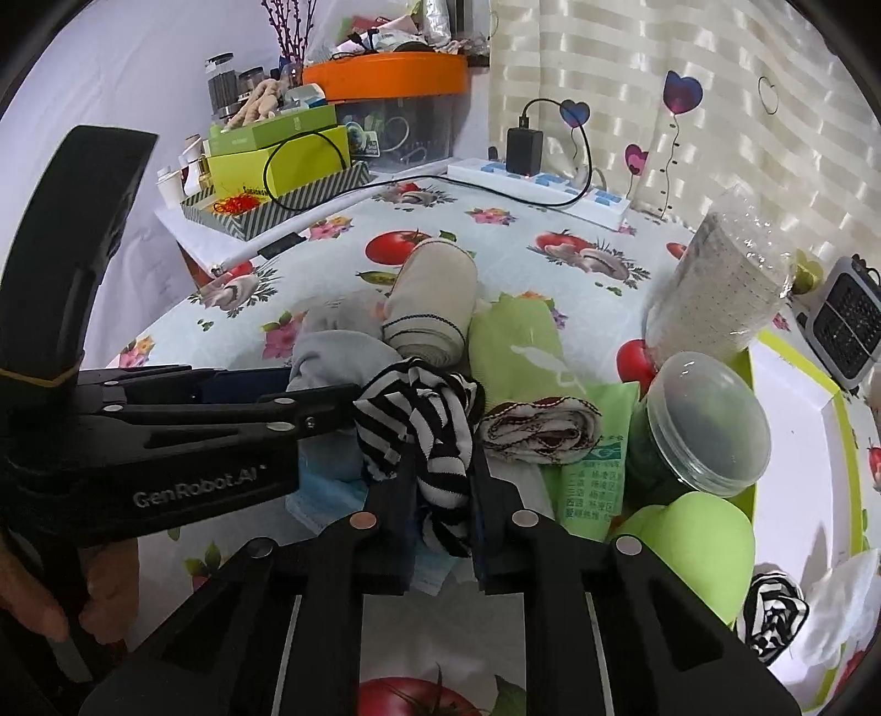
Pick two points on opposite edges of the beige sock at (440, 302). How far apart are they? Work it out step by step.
Physical size ~ 4.7 cm
Edge pixels: (390, 293), (474, 309)
Size in pixels = sqrt((474 - 390)**2 + (309 - 293)**2) = 86 px
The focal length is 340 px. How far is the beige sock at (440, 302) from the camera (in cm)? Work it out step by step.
Distance from the camera = focal length * physical size / size in pixels = 340 * 4.7 / 86 = 18.6 cm
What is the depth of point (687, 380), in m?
0.118
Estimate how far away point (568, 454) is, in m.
0.135
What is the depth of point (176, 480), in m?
0.055
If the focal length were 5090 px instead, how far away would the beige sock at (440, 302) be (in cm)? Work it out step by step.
Distance from the camera = focal length * physical size / size in pixels = 5090 * 4.7 / 86 = 278.2 cm
